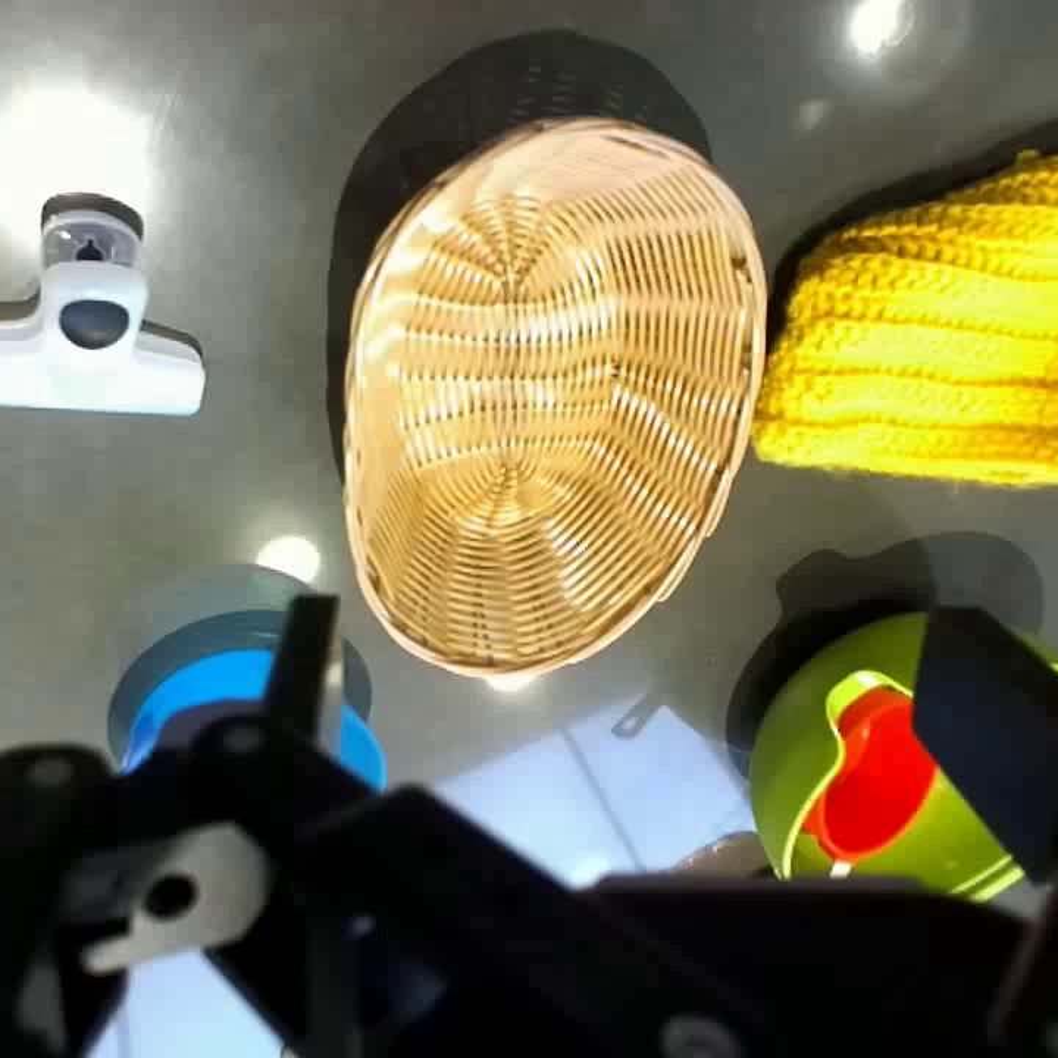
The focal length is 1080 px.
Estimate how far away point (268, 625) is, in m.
0.473
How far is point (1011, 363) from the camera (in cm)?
44.0
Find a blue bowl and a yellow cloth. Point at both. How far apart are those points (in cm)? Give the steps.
Blue bowl: at (215, 681), depth ≈ 46.1 cm
Yellow cloth: at (1008, 315), depth ≈ 43.1 cm
Difference in the image plane ≈ 35.6 cm
Depth difference = 46.1 - 43.1 = 3.0 cm
Distance = sqrt(difference in the image plane^2 + depth difference^2) = sqrt(35.6^2 + 3.0^2) = 35.7 cm
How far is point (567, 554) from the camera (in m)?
0.472
